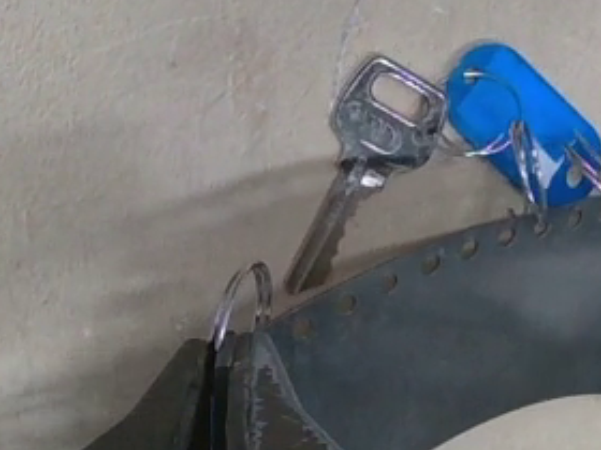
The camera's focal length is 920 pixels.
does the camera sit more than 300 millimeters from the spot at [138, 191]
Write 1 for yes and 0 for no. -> 0
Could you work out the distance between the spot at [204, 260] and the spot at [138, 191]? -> roughly 20 millimeters
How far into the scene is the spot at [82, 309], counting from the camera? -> Roughly 181 millimeters from the viewpoint.
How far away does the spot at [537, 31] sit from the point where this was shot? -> Depth: 205 millimeters.
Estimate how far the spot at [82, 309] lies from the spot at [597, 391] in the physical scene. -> Estimated: 131 millimeters.
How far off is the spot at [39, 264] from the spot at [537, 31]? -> 118 millimeters or so.
